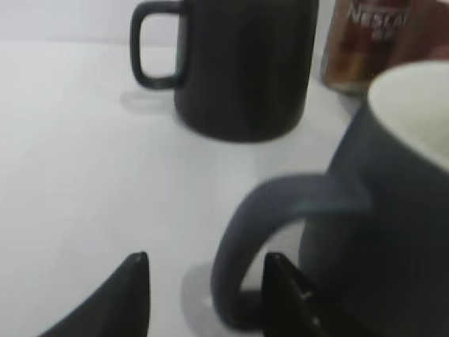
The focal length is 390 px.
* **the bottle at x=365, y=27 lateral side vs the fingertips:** right
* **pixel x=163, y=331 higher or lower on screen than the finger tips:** lower
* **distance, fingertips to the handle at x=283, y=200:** 4.1 cm
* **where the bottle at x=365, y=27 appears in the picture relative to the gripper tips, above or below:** above
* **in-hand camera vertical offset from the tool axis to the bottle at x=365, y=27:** up 7.5 cm
